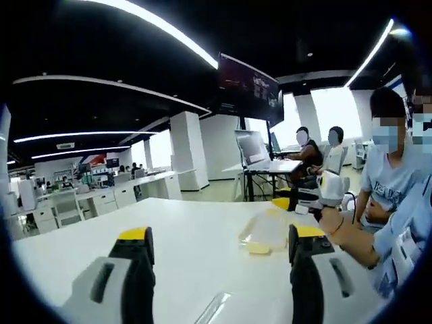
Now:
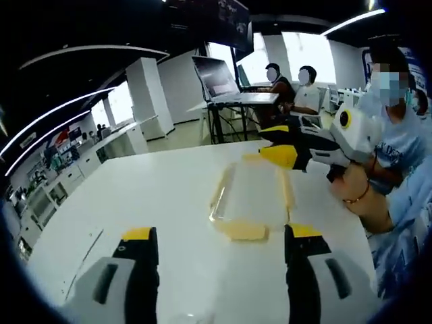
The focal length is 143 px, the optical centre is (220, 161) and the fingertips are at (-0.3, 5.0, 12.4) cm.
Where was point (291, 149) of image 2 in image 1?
[287, 199]
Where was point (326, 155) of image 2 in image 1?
[307, 202]
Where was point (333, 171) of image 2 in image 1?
[315, 213]
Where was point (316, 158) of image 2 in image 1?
[300, 204]
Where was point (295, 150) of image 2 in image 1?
[289, 200]
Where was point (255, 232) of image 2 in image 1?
[263, 249]
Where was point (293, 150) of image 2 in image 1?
[288, 200]
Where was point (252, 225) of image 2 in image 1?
[262, 245]
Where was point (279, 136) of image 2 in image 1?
[285, 193]
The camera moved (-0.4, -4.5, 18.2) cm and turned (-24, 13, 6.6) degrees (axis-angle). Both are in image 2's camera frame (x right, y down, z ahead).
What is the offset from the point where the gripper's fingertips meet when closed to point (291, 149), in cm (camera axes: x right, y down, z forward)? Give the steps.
Match in image 1: (287, 199)
Lens distortion: too large to triangulate
Depth by eye ≈ 16.4 cm
Right of the camera ≈ 9.1 cm
Down from the camera ≈ -1.5 cm
From the fingertips = (right, down, depth) - fingertips = (9.1, -1.5, 16.4) - (-0.3, 5.0, 12.4) = (9.4, -6.5, 4.0) cm
Is that point where the fingertips would close? no
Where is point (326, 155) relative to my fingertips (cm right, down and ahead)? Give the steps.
Match in image 1: (307, 202)
Lens distortion: noticeable, but triangulation still works here
Without the rotation = (307, 202) rotated by (24, -13, -6.6) degrees = (266, 132)
Disparity in x = 266 - 326 = -60 px
Pixels from centre = 266 - 220 = 46 px
Depth = (focal length × move right - pixels from centre × move ahead) / disparity = (143 × (-0.4) - 46 × 18.2) / (-60) = (-57.2 - 837.2) / (-60) = -894.4 / (-60) = 14.9 cm
Right of the camera ≈ 14.0 cm
Down from the camera ≈ -0.8 cm
From the fingertips = (right, down, depth) - fingertips = (14.0, -0.8, 14.9) - (-0.3, 5.0, 12.4) = (14.3, -5.8, 2.5) cm
Is that point where the fingertips would close? no
